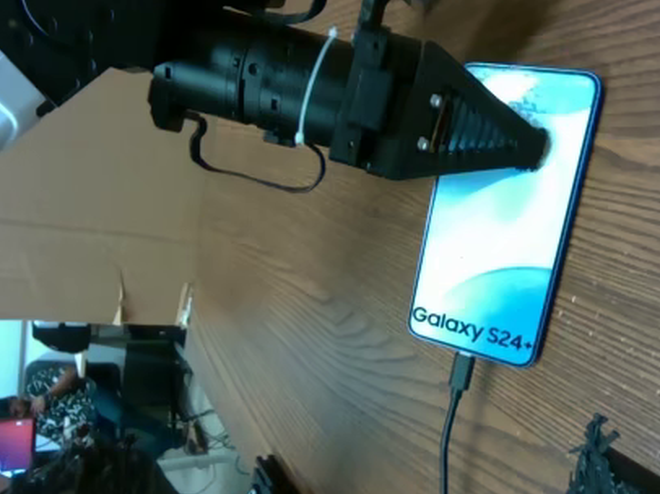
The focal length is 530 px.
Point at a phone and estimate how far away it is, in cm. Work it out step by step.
Pixel: (499, 220)
Edge pixels: (467, 352), (537, 66)
Size in pixels = √((537 - 467)² + (352 - 66)²) = 294 px
Actual size ≈ 16.5 cm
Distance = focal length × actual size / size in pixels = 530 × 16.5 / 294 = 29.7 cm
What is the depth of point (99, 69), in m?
0.235
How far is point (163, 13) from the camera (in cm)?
23.7
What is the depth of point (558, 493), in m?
0.274
